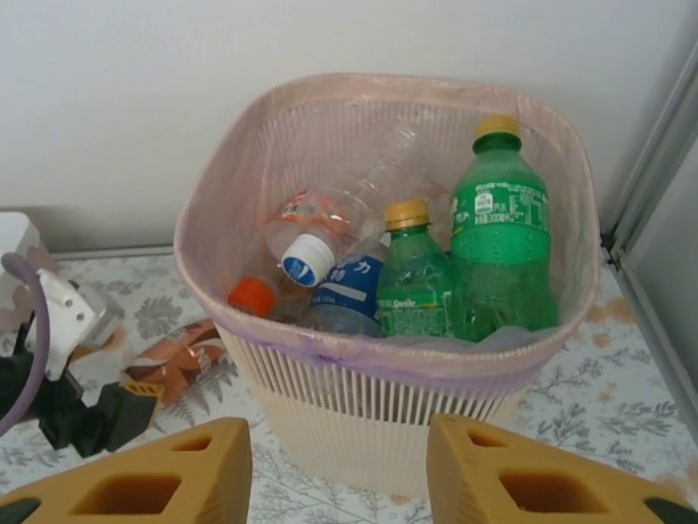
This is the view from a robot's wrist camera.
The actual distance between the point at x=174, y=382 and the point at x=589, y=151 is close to 566 mm.
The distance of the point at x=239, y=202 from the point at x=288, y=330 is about 160 mm.
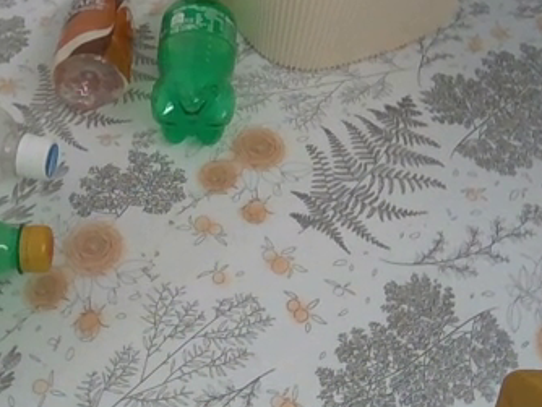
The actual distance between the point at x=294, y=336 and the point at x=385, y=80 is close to 240 mm.
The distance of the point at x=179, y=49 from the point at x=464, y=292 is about 261 mm.
